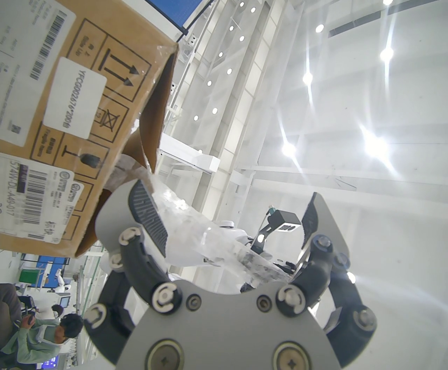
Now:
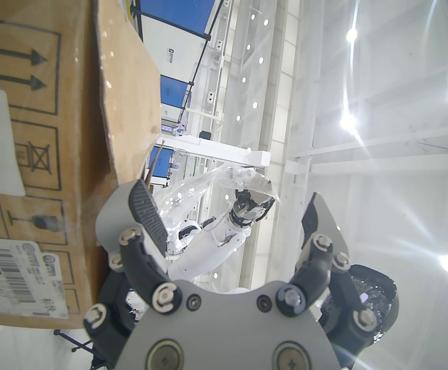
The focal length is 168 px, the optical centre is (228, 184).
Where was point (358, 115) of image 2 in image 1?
[297, 146]
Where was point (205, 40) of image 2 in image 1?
[182, 33]
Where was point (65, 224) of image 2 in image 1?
[103, 164]
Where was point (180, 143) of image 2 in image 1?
hidden
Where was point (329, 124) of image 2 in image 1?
[273, 147]
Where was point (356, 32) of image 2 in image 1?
[311, 77]
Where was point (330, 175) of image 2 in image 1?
[266, 190]
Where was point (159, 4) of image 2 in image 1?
out of view
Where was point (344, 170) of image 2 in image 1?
[278, 188]
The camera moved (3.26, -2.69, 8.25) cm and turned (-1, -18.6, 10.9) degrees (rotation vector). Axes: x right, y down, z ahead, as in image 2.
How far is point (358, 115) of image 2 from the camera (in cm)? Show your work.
Match in image 1: (297, 146)
Lens distortion: small
Without the rotation = (297, 146) rotated by (1, 18.6, -10.9) degrees = (362, 113)
Shift in x = 362 − 358 = 4 px, too small to triangulate
Depth ≈ 371.9 cm
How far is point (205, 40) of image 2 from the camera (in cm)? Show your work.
Match in image 1: (182, 33)
Lens distortion: too large to triangulate
Depth ≈ 250.3 cm
